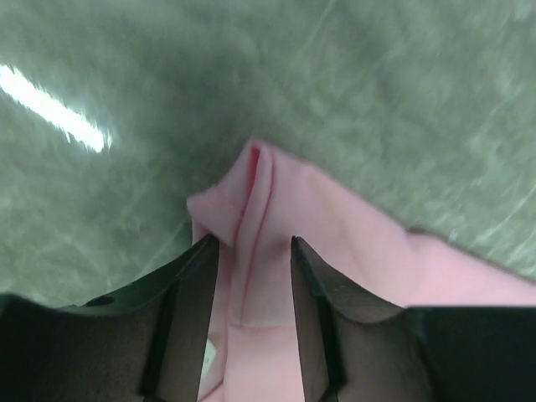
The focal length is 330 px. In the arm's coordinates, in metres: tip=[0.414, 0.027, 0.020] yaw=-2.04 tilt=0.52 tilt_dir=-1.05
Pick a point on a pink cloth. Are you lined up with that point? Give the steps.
Pink cloth: at (274, 197)
Where the gripper would land: (250, 235)
Gap right in the image ≈ 0.012 m
Gap up in the image ≈ 0.018 m
Image right, in the arm's axes = (cos(yaw), sin(yaw)) = (cos(-2.04), sin(-2.04)) = (-0.452, -0.892)
Image up, in the arm's axes = (-sin(yaw), cos(yaw)) = (0.892, -0.452)
Move = gap right · image right + gap up · image up = 0.012 · (-0.452, -0.892) + 0.018 · (0.892, -0.452) = (0.011, -0.019) m
Goal = tip + move = (0.414, 0.027) + (0.011, -0.019) = (0.425, 0.008) m
Length of the move = √(0.011² + (-0.019)²) = 0.022 m
Lined up (within 0.02 m)? 0.022 ≥ 0.02, so no
